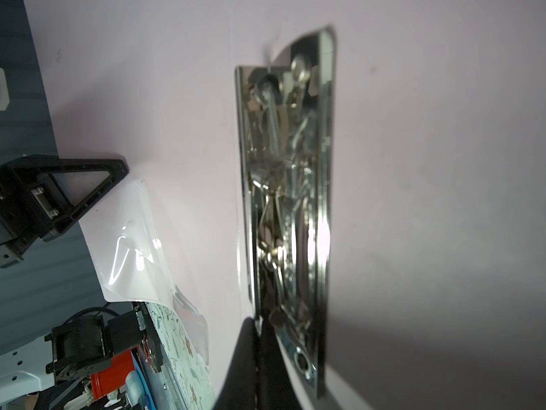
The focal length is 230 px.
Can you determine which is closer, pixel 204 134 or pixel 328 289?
pixel 328 289

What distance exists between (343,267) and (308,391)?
5.5 centimetres

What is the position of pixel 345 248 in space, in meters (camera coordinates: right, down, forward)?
(0.021, 0.012, 0.068)

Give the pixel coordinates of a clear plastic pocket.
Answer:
[134, 241]

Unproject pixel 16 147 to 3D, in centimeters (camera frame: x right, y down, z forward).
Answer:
(-59.2, -12.4, 49.2)

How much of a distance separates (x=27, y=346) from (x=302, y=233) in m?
0.52

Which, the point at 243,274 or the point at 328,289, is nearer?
the point at 328,289

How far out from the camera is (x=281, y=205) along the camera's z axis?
0.279ft

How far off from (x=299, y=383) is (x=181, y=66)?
13.6 centimetres

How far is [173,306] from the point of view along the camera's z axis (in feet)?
0.74

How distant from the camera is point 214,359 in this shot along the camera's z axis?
0.533 ft

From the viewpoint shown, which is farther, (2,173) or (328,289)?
(2,173)

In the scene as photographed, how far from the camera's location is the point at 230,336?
13.5cm

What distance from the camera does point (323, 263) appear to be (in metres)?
0.08

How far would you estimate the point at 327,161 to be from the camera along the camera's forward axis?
0.06 m

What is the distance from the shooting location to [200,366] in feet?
0.66

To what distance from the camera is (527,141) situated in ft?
0.11

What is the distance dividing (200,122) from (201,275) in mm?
89
